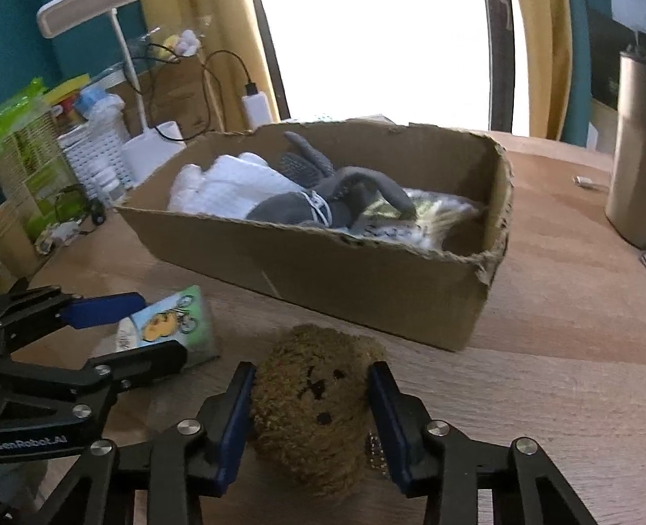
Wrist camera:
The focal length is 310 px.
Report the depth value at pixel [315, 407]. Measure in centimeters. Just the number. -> 10.1
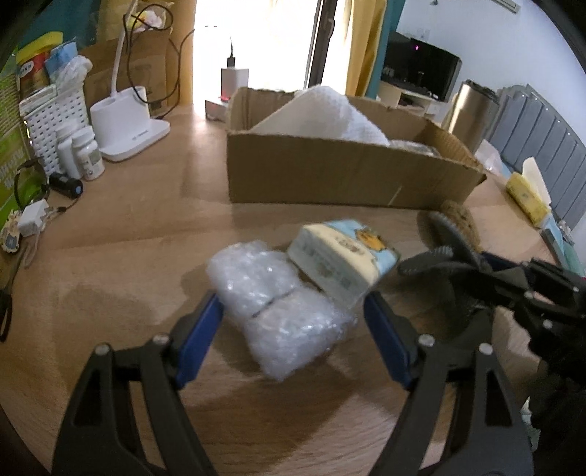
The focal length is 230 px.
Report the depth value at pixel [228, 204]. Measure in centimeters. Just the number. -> 18.2
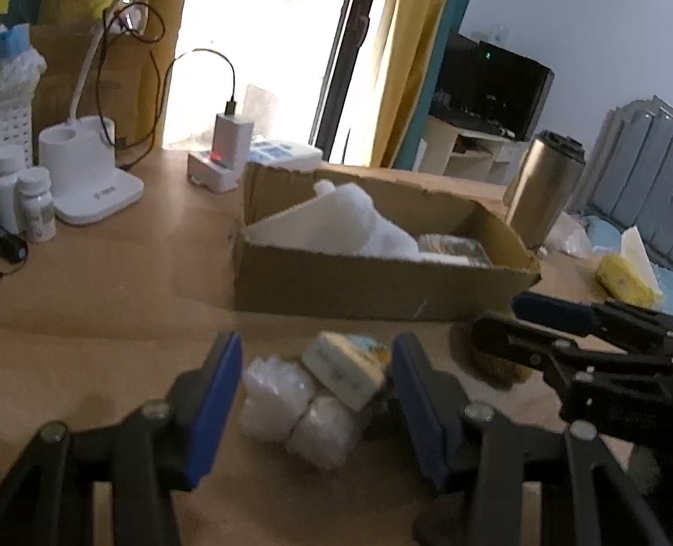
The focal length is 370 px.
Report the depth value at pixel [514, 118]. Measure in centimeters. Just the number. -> 163.7
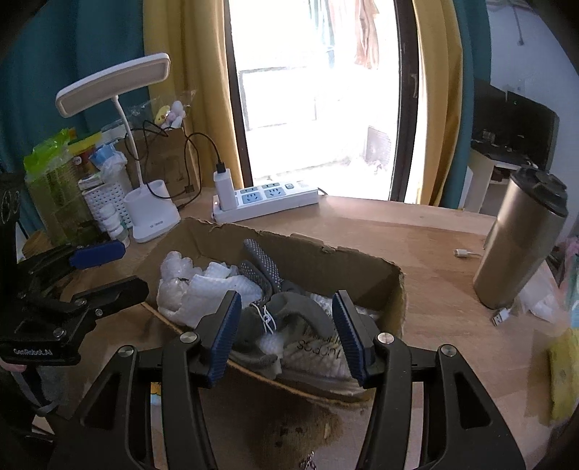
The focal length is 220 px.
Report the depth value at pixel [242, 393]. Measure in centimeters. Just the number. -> 16.4
